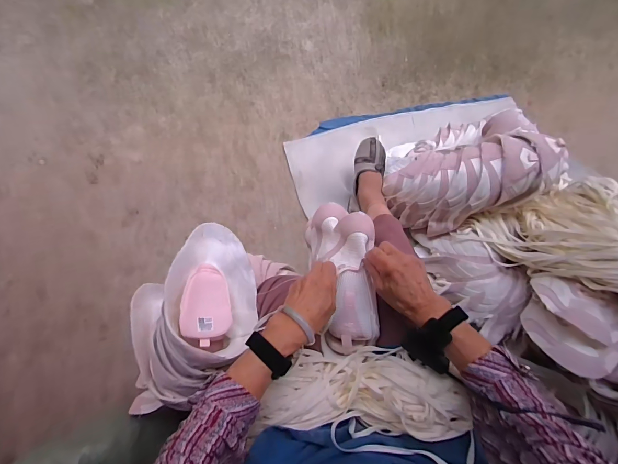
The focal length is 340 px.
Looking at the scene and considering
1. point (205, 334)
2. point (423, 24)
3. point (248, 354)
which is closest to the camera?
point (248, 354)

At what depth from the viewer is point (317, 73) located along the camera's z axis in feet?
3.94

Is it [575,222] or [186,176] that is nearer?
[575,222]

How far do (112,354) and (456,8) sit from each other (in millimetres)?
1668

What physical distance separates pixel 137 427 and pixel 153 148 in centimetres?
82.4

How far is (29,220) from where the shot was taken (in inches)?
41.73

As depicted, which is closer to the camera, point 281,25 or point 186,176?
point 186,176

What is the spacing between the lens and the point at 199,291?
1.943 feet

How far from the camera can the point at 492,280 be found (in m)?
0.78

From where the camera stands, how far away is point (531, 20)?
126.2cm

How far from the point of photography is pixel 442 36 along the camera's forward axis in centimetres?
125.9

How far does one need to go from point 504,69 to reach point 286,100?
77.0 centimetres

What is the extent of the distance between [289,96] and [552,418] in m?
1.09

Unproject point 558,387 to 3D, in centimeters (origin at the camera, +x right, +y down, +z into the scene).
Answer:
(50.4, 31.5, 69.0)

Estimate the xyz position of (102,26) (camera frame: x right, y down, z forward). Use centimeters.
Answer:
(-80.6, -80.2, 133.1)

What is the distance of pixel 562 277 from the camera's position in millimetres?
680

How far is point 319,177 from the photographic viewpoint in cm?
103.3

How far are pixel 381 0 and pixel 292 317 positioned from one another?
137.0cm

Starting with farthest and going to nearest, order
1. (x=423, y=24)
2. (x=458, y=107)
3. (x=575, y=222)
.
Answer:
(x=423, y=24) > (x=458, y=107) > (x=575, y=222)

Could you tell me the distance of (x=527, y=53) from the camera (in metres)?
1.21

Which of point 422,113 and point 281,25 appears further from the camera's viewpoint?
point 281,25

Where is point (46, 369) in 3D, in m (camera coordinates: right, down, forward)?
(-0.702, 0.367, 0.911)

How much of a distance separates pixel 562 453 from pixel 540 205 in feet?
1.99
